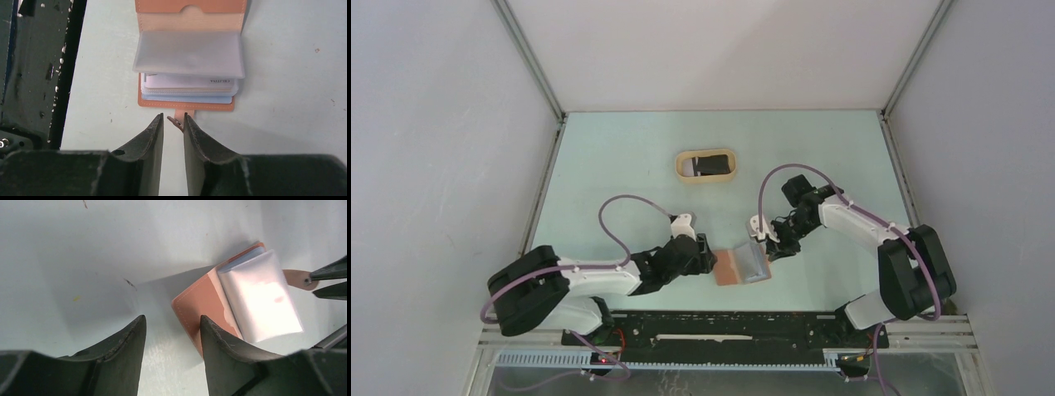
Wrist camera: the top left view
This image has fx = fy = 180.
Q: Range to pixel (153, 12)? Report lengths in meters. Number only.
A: 0.173
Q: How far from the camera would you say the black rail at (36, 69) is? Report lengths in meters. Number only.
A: 0.201
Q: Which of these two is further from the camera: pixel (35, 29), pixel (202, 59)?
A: pixel (35, 29)
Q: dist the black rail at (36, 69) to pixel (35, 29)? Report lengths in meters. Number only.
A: 0.044
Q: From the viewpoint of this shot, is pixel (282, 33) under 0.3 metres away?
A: Yes
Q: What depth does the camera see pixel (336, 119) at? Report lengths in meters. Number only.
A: 0.189
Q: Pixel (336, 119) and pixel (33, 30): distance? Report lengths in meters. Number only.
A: 0.347
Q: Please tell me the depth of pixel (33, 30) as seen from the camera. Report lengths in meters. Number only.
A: 0.194
